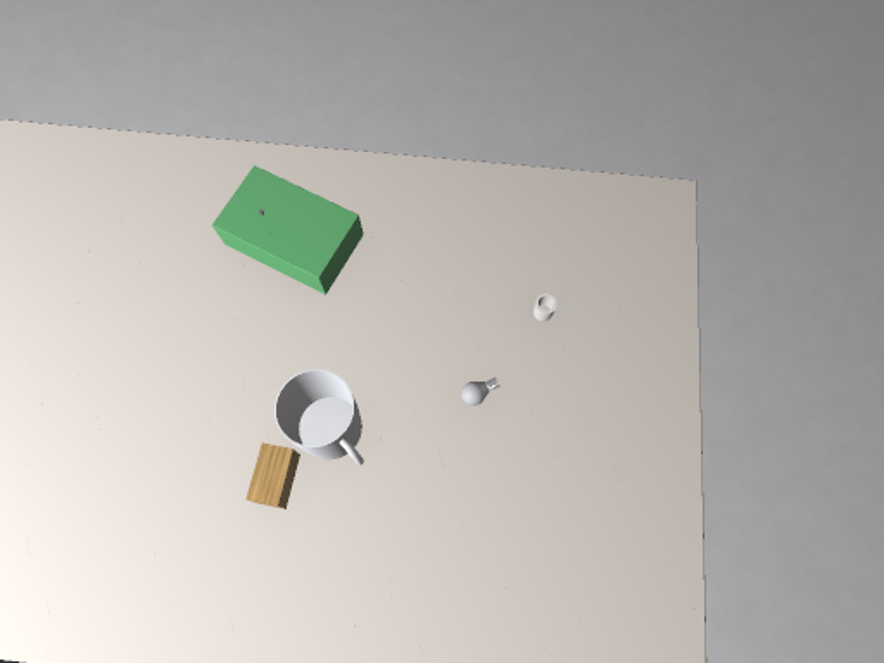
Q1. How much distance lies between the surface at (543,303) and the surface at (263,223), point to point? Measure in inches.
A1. 16.7 inches

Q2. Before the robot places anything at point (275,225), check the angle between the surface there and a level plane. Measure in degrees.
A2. 0°

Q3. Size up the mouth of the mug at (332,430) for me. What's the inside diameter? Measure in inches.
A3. 3.7 inches

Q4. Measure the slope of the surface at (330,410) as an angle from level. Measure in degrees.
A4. 0°

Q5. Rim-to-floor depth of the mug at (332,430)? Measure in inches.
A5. 4.7 inches

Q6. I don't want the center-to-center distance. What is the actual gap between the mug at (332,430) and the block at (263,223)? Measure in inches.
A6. 6.0 inches

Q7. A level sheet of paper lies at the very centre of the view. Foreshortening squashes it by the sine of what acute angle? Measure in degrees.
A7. 71°

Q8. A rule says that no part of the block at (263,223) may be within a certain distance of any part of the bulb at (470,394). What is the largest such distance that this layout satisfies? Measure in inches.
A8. 9.8 inches

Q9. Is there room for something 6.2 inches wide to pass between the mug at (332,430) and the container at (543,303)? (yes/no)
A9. Yes

